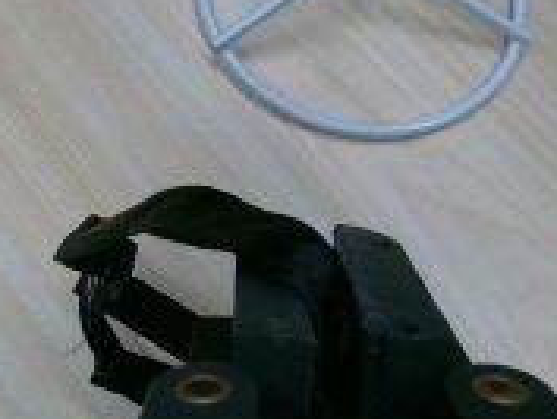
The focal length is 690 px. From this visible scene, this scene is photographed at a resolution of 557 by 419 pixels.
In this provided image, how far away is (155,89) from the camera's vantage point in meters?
0.262

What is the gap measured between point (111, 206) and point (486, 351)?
0.142 metres

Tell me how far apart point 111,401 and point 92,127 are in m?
0.100

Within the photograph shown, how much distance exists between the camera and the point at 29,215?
239mm

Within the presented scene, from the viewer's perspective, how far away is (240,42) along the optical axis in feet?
0.892

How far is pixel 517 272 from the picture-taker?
0.252 m

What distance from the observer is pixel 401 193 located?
257 mm

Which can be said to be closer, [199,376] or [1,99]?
[199,376]

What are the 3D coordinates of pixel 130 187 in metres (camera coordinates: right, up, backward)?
(-0.054, 0.008, -0.248)

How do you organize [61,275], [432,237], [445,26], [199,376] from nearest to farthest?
[199,376] < [61,275] < [432,237] < [445,26]

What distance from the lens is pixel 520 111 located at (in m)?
0.274

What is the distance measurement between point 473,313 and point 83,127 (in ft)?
0.516

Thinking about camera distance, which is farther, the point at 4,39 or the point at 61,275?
the point at 4,39

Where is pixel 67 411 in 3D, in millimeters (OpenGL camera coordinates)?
(-69, -66, -218)

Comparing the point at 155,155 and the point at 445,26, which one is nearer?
the point at 155,155

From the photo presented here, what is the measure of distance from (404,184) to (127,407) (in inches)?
5.03

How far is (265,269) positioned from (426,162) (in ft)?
0.587

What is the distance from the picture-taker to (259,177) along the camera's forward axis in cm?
25.4

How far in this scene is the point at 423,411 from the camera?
0.078m

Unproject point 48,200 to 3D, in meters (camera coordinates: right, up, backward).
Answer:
(-0.082, 0.003, -0.242)

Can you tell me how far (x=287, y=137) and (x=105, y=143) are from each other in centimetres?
6.8

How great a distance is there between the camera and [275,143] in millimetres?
259

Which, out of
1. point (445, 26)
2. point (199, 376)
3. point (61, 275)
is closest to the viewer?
point (199, 376)
